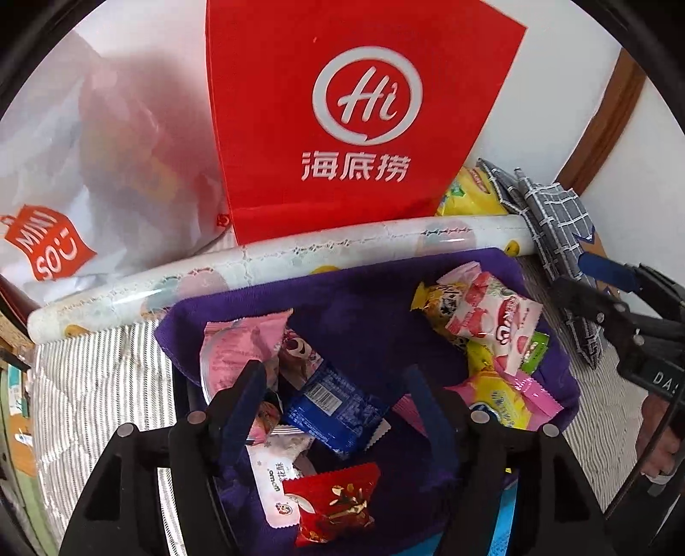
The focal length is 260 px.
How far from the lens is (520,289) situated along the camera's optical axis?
9.52 inches

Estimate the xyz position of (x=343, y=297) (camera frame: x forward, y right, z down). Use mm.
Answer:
(218, 4, 0)

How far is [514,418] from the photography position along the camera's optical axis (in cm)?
12.6

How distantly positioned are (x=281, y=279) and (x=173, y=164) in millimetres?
145

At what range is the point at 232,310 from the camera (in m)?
0.188

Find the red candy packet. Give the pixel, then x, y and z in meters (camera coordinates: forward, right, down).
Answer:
[334, 505], at (0.108, -0.002, 0.111)

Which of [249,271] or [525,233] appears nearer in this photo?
[249,271]

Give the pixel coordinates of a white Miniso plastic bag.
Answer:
(86, 171)

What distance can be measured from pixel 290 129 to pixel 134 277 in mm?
171

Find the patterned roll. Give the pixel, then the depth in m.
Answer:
(274, 261), 0.197 m

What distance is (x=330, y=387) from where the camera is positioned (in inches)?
6.36

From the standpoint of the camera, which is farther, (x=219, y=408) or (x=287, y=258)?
(x=287, y=258)

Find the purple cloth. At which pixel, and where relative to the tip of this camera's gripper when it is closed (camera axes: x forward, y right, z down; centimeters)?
(364, 308), offset (9.2, 2.3, -2.5)

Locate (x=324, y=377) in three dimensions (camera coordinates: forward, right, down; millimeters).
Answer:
(166, -9, 52)

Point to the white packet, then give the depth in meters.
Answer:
(274,466), 0.135 meters

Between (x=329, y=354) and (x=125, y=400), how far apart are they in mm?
185

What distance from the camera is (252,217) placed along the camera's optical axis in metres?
0.226

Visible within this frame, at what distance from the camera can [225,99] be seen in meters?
0.126

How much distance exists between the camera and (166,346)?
151 millimetres

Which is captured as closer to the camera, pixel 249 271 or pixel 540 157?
pixel 249 271

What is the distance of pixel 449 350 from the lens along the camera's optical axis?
213mm

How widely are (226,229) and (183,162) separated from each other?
0.096 meters

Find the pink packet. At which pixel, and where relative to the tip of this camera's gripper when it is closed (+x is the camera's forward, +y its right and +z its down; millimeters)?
[233,347], offset (5, -57, -7)
